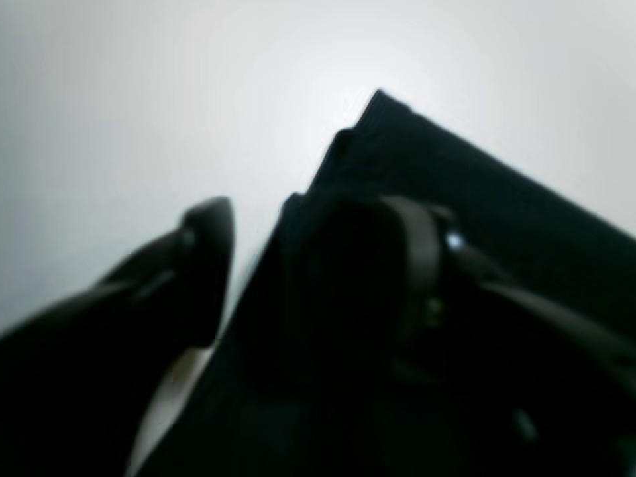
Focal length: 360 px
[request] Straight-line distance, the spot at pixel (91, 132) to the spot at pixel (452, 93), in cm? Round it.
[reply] approximately 17 centimeters
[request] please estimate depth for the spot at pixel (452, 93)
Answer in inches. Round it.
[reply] approximately 7 inches
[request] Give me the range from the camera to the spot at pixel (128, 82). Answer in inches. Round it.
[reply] approximately 6 inches
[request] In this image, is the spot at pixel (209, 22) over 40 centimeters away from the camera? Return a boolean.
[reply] false
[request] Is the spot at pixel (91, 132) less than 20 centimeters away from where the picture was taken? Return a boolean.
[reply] true
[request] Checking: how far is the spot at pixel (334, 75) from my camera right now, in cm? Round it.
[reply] approximately 17 centimeters
